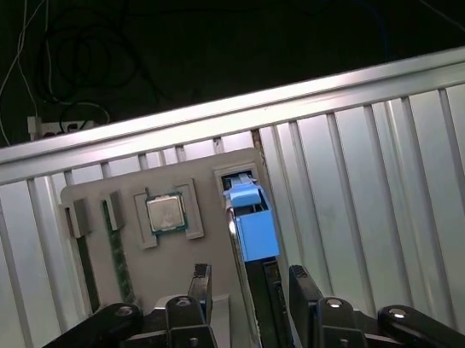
Question: If you cut out the disk and the square processor chip near (165, 213) and pasted them in a row reversing their left-to-right order, which would be leftmost, the disk or the square processor chip near (165, 213)?
Answer: the disk

Question: For the disk and the square processor chip near (165, 213) to be equally far from the camera by moving only the disk, should the disk go toward the camera or away from the camera?
Answer: away from the camera

Question: If the two were slid sideways, each keeping its distance from the camera, until they overlapped in the picture, which of the disk or the square processor chip near (165, 213) would be partly hidden?
Answer: the square processor chip

